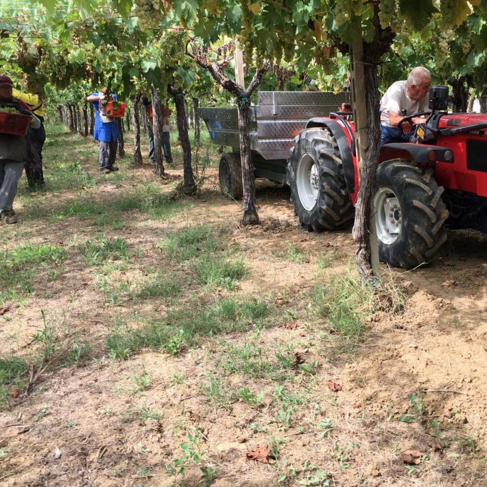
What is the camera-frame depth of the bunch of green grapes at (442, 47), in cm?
430.1
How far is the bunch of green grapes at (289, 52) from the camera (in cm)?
400.8
